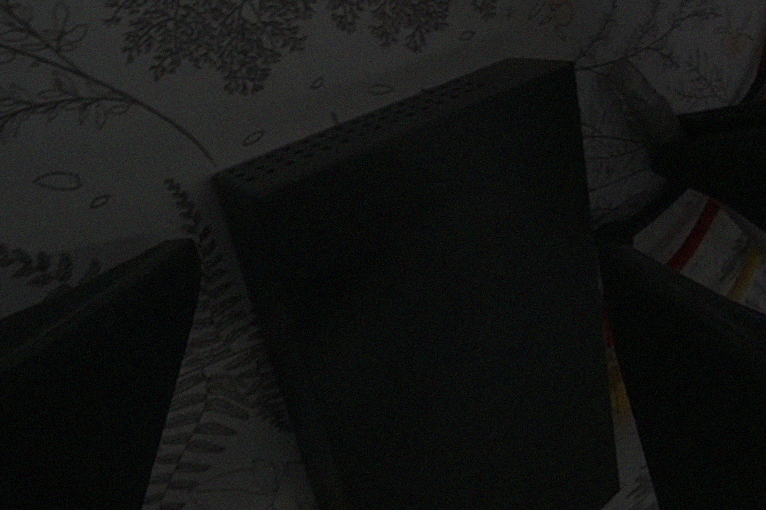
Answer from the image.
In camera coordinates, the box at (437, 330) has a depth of 18.1 cm.
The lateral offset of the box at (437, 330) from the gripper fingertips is 1.0 cm to the right.
